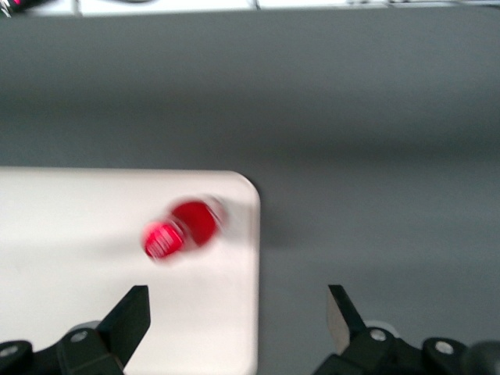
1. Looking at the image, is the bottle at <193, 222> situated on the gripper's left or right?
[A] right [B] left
[B]
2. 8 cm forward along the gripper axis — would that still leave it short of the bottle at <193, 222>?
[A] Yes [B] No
[A]
